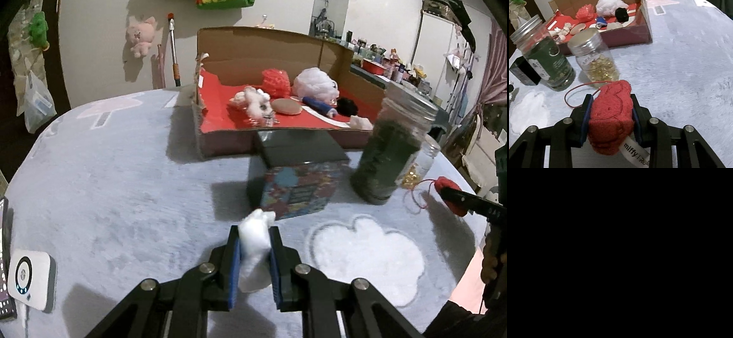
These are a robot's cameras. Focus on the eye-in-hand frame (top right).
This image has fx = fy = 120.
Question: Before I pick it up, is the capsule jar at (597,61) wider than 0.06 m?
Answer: no

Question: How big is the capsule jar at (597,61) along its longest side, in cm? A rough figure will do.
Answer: around 7 cm

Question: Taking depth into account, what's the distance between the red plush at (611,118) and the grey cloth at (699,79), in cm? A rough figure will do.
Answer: around 12 cm

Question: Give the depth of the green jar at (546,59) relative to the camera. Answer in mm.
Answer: around 160 mm

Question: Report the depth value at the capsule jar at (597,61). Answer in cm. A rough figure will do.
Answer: around 14 cm

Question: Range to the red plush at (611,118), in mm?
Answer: around 82 mm

